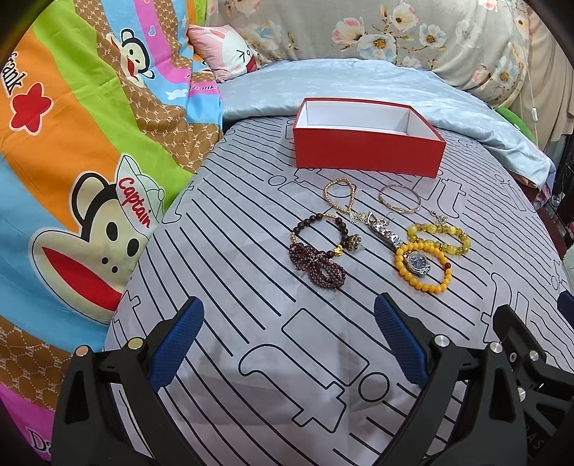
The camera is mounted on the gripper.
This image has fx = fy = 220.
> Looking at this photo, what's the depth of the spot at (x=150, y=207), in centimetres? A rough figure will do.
Roughly 29 cm.
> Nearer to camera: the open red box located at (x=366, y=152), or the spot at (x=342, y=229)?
Closer: the spot at (x=342, y=229)
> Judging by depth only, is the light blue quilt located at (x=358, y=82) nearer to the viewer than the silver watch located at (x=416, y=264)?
No.
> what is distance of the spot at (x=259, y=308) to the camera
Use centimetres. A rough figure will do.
The camera is 19 cm from the spot at (x=259, y=308).
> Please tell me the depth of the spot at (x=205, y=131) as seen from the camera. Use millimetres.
458 mm or so.
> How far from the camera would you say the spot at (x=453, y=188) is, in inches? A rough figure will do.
Its depth is about 11 in.
